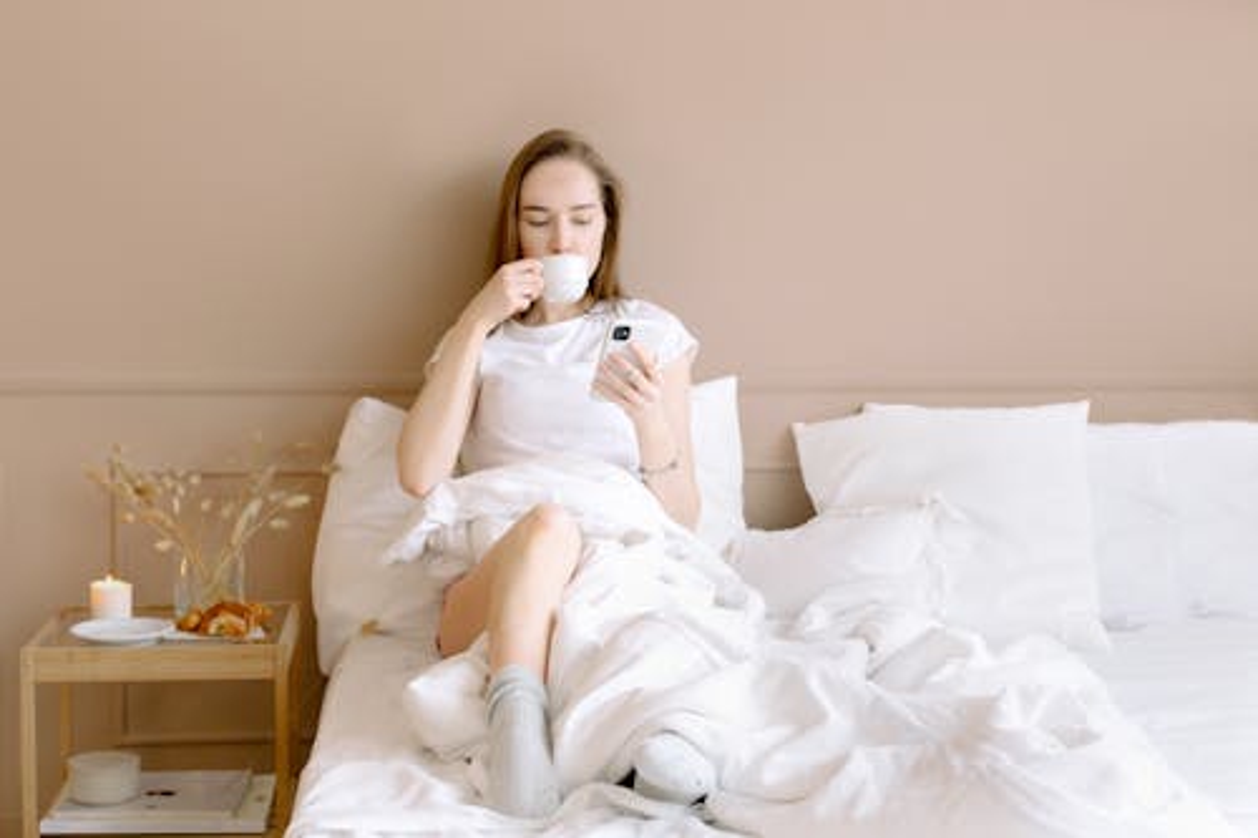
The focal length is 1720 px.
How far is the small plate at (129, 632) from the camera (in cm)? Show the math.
Endpoints: (69, 632), (175, 628)
Physical size ≈ 16.4 cm
Size in pixels = √((175 - 69)² + (632 - 628)²) = 106 px
Depth = focal length × physical size / size in pixels = 1720 × 16.4 / 106 = 266.1 cm
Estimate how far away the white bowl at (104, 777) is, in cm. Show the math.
Endpoints: (67, 778), (141, 777)
Physical size ≈ 11.4 cm
Size in pixels = √((141 - 67)² + (778 - 777)²) = 74 px
Depth = focal length × physical size / size in pixels = 1720 × 11.4 / 74 = 265.0 cm
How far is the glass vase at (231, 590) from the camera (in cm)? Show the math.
Endpoints: (173, 587), (246, 587)
Physical size ≈ 11.8 cm
Size in pixels = 246 - 173 = 73 px
Depth = focal length × physical size / size in pixels = 1720 × 11.8 / 73 = 278.0 cm
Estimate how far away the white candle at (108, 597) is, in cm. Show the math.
Endpoints: (110, 575), (110, 619)
Physical size ≈ 7.0 cm
Size in pixels = 619 - 575 = 44 px
Depth = focal length × physical size / size in pixels = 1720 × 7.0 / 44 = 273.6 cm
